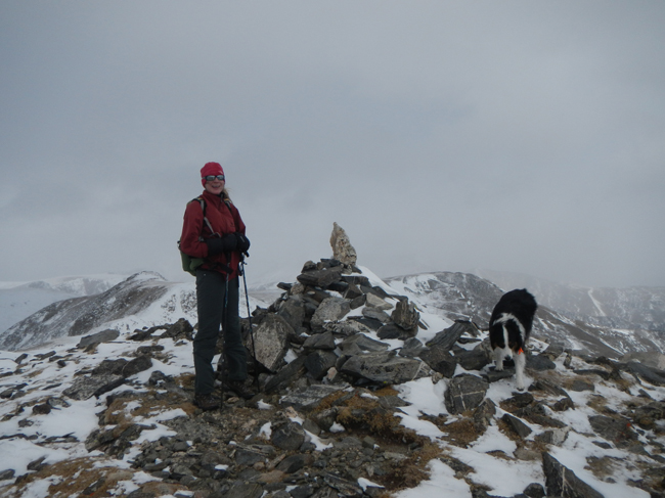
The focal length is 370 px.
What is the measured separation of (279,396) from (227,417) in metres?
1.21

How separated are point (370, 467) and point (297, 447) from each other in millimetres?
1161

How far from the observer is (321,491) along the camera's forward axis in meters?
4.08

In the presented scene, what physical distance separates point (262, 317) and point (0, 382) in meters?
6.43

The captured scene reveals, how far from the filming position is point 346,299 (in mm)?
11055

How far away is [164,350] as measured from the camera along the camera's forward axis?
33.6ft

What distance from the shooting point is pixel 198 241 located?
21.0ft

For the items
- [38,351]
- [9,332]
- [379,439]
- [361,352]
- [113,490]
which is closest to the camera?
[113,490]

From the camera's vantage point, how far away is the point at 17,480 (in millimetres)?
4664

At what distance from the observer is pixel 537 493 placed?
427cm

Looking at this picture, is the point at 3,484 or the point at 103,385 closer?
the point at 3,484

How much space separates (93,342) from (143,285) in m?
60.1

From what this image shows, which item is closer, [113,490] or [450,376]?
[113,490]

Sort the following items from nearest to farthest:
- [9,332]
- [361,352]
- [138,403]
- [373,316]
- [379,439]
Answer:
[379,439], [138,403], [361,352], [373,316], [9,332]

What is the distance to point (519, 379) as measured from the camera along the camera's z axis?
746cm

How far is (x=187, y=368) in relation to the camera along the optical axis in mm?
8719

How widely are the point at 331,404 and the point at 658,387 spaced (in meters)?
7.58

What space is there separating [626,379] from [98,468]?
33.7ft

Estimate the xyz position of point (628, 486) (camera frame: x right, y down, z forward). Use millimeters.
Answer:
(3692, 2959, 4551)

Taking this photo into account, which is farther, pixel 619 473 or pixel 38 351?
pixel 38 351

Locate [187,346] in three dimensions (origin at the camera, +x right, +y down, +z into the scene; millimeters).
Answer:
(-4139, 2779, 10438)

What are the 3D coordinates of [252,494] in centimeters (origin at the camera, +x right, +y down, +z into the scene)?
(-91, 277, 412)

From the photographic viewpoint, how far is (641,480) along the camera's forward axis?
4684 millimetres
